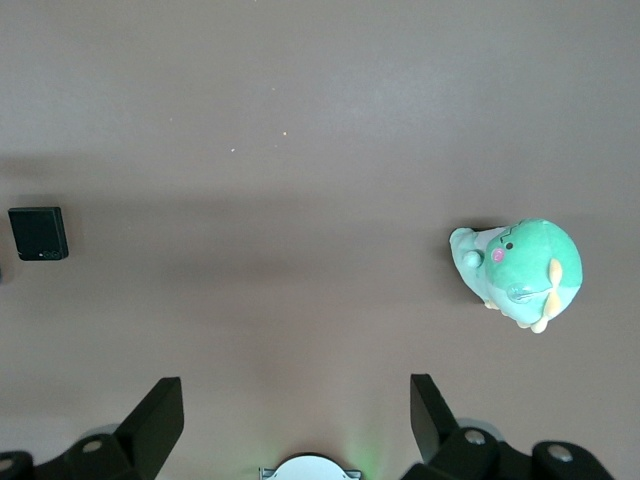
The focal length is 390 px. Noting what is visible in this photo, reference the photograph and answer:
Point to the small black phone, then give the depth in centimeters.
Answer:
(38, 232), 58.9 centimeters

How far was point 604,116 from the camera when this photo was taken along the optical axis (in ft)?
1.777

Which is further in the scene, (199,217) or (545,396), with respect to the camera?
(545,396)

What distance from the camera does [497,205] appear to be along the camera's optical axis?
22.73 inches

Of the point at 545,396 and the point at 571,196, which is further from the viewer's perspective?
the point at 545,396

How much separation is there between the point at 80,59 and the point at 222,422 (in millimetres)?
620

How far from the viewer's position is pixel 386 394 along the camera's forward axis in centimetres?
66.5

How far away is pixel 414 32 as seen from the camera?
52.1 centimetres

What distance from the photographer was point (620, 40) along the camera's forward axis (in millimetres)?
517

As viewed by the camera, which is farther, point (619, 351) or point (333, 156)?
point (619, 351)

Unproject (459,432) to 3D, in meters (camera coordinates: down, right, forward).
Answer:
(0.055, 0.040, 0.111)

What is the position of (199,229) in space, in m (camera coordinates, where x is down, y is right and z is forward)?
(-0.019, -0.190, 0.597)

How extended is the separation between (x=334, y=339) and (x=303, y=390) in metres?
0.112

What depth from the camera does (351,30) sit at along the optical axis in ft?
1.711

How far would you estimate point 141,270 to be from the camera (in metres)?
0.617

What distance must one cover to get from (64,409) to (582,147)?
95.6 cm

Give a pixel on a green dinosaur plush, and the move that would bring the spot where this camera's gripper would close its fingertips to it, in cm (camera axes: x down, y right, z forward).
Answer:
[519,272], offset (-2.5, 23.0, 26.5)

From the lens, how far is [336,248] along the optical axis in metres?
0.600

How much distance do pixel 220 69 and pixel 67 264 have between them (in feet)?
1.292
